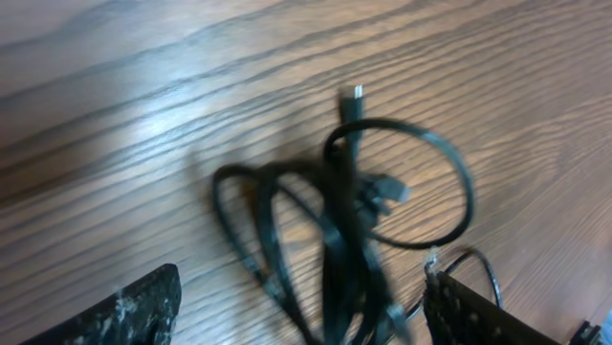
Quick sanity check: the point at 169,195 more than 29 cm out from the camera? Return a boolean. False
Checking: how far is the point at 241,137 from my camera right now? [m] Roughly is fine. 0.15 m.
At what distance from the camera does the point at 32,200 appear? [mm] 113 mm.
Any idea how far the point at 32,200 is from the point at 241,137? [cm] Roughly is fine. 8 cm.
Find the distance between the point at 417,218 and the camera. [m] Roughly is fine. 0.23 m.
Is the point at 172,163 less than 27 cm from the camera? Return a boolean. True
